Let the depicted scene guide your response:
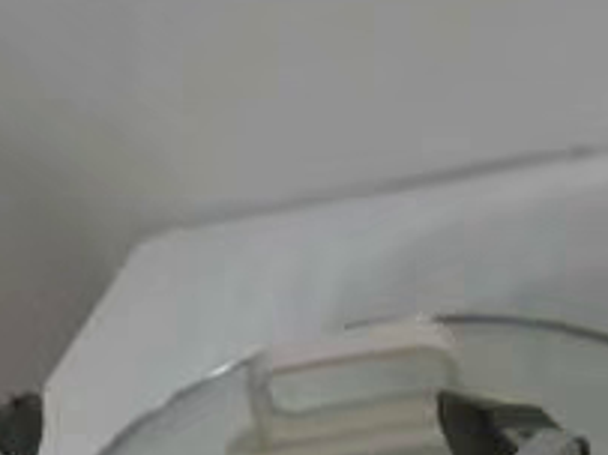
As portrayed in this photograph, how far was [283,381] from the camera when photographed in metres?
0.470

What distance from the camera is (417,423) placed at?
0.402 meters

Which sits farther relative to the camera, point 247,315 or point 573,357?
point 247,315

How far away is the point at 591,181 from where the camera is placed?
0.694 m

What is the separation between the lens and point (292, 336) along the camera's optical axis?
22.36 inches

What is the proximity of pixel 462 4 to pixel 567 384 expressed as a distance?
1.146 feet

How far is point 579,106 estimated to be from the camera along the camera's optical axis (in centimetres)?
74.0

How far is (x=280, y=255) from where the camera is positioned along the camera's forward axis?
2.255 ft

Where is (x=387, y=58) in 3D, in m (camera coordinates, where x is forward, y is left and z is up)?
(0.744, -0.061, 0.127)

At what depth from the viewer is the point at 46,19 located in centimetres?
76.5

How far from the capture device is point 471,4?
2.372ft

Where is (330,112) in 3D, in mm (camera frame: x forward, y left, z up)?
(763, -19, 89)

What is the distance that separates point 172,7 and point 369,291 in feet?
0.956

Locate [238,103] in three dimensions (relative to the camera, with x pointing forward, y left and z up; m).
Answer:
(0.770, 0.053, 0.098)

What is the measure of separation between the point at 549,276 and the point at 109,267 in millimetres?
401

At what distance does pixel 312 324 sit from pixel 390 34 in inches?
10.37

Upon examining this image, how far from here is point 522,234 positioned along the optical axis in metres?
0.635

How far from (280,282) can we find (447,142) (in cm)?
19.9

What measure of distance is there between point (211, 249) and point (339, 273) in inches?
4.85
